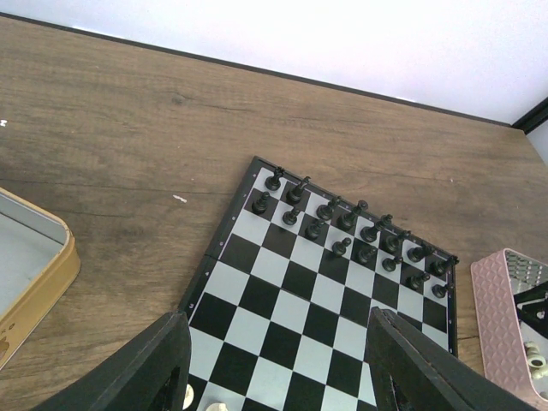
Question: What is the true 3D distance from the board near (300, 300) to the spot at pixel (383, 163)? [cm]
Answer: The spot at pixel (383, 163) lies at a distance from the board near (300, 300) of about 27.1 cm.

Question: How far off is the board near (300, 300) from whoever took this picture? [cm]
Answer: The board near (300, 300) is at a depth of 31.5 cm.

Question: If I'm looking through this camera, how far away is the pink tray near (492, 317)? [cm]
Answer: The picture puts the pink tray near (492, 317) at a depth of 38.4 cm.

